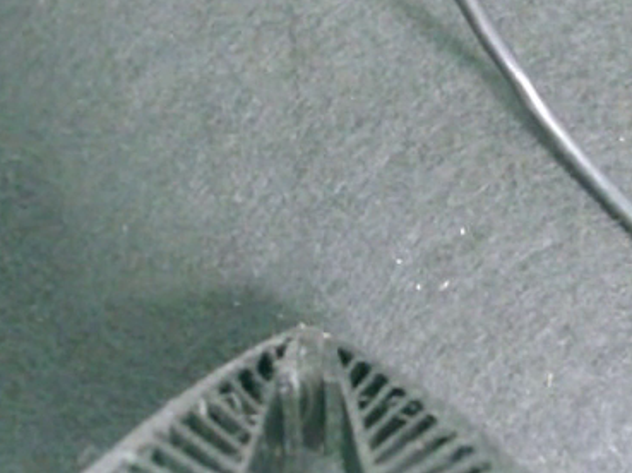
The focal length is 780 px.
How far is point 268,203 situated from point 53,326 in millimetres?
47

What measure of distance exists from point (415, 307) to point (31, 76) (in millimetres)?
89

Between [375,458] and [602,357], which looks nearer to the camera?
[375,458]

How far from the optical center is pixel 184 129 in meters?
0.154

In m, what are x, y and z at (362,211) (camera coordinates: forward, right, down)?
(0.149, 0.009, -0.005)

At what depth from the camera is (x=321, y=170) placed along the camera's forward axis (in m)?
0.151

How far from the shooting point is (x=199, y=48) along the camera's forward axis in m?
0.156

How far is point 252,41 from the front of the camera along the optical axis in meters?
0.155

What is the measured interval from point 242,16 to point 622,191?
81mm

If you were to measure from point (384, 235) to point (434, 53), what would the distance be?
0.122ft

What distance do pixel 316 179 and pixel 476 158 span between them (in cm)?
3.1

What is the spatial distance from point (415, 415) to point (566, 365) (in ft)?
0.158

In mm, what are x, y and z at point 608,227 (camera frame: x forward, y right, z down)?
(144, 55, -2)

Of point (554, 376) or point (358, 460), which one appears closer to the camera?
point (358, 460)

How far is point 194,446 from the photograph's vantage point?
10.0 centimetres

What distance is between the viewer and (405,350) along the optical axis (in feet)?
0.473

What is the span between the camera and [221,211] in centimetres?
15.1

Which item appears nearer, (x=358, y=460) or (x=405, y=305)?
(x=358, y=460)

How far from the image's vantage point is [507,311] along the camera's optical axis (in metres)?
0.143

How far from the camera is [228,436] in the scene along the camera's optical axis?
0.104 metres

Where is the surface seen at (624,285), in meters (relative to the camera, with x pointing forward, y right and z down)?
(0.142, 0.057, 0.009)
